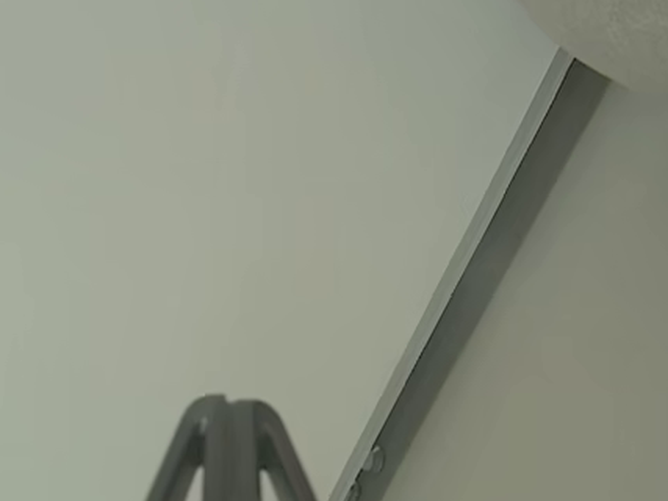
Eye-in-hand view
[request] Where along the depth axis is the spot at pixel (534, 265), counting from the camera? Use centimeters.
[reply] Roughly 85.4 centimeters from the viewpoint.
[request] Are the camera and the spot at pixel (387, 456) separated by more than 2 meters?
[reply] no
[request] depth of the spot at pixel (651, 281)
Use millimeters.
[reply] About 704 millimeters.
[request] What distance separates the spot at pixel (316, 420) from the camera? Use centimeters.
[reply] Estimated at 88.6 centimeters.
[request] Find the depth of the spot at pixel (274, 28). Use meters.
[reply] Approximately 0.714 meters.
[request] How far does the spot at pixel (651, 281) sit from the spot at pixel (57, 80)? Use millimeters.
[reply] Around 545 millimeters.
